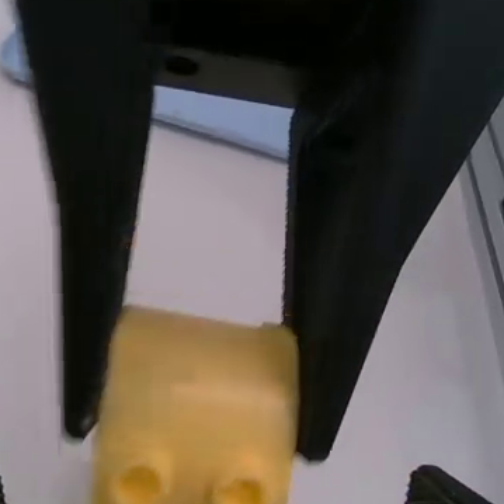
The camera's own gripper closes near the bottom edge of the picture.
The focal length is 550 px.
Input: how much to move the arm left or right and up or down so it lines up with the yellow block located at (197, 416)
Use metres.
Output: left 0.002, then up 0.018
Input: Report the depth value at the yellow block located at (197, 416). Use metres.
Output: 0.086
